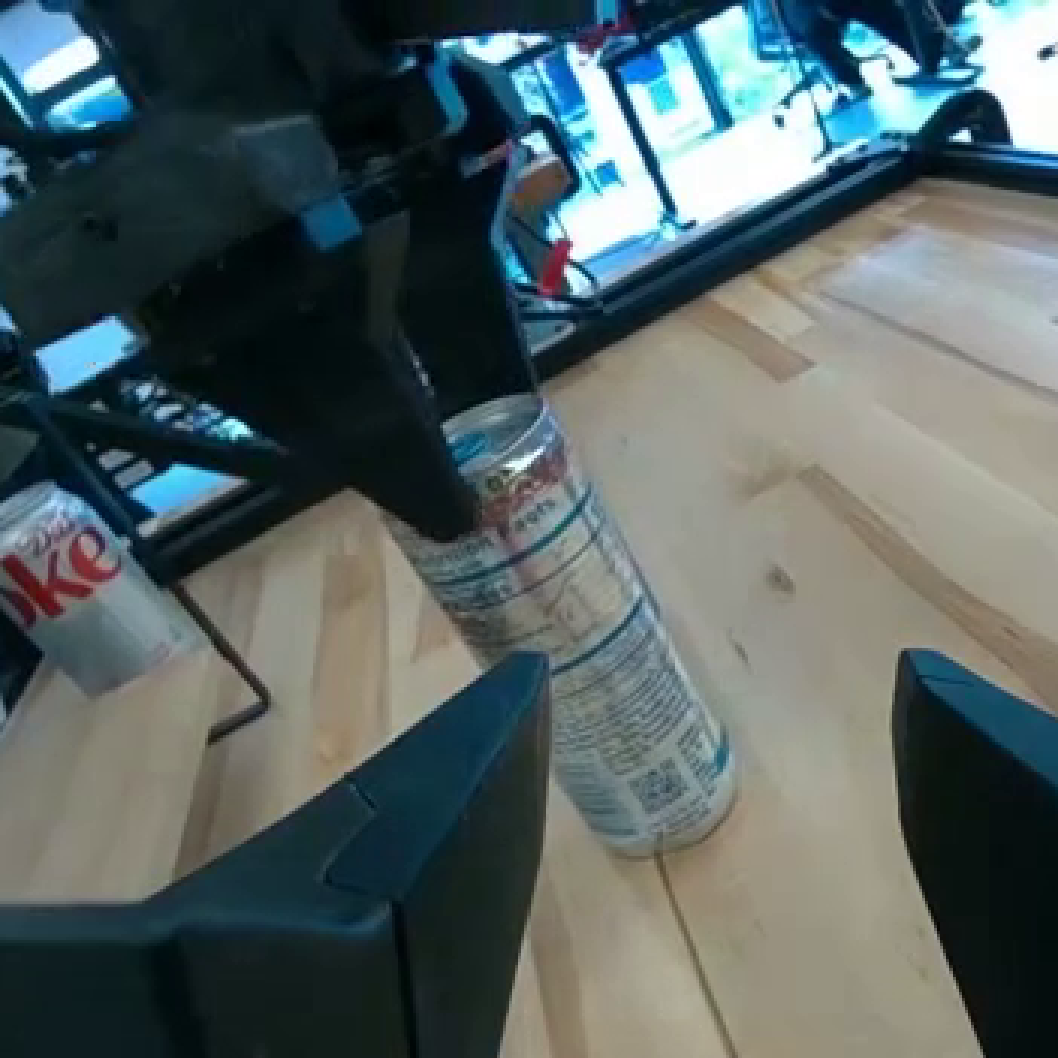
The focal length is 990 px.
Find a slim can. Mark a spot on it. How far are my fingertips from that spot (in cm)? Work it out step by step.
Where the fingertips would meet: at (750, 709), depth ≈ 10.9 cm
Slim can: at (52, 568), depth ≈ 48.9 cm
Forward = object depth − fingertip depth = 48.9 − 10.9 = 38.0 cm
Right of the fingertips ≈ -31.2 cm
Down from the fingertips ≈ -0.5 cm
Total distance = √(forward² + right² + down²) = √(38.0² + (-31.2)² + (-0.5)²) = 49.2 cm
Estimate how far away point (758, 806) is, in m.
0.301
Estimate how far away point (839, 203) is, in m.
0.724
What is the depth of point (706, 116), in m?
3.622
